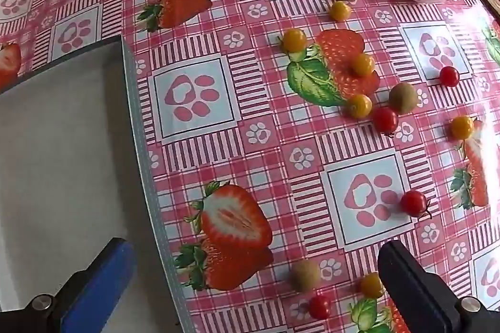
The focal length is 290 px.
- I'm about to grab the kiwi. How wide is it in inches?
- Approximately 0.9 inches.
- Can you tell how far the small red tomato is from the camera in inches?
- About 8.0 inches.
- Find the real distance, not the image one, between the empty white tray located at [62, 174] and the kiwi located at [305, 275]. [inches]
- It's about 9.3 inches.
